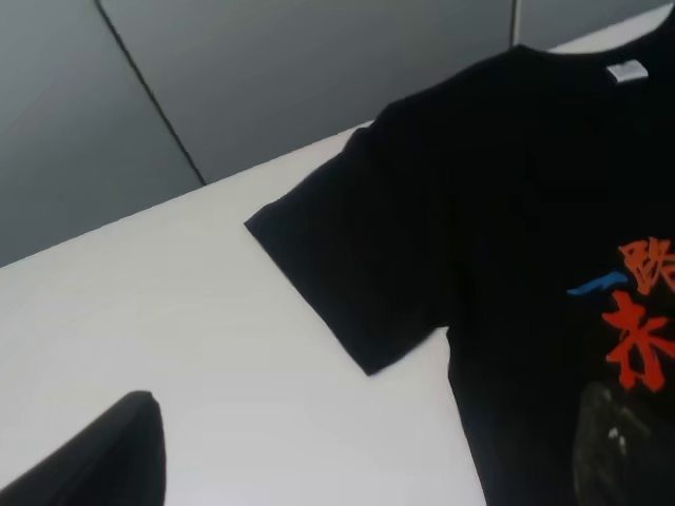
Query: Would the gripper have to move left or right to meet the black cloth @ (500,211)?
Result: right
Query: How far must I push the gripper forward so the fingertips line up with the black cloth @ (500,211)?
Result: 14.9 inches
